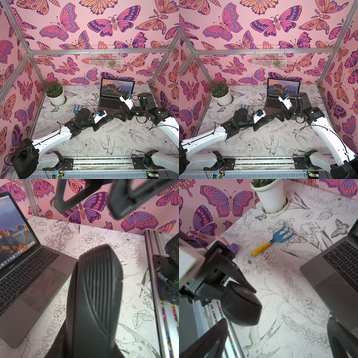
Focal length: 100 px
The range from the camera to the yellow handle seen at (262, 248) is 471 millimetres.
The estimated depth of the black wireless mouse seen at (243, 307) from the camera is 120 millimetres.
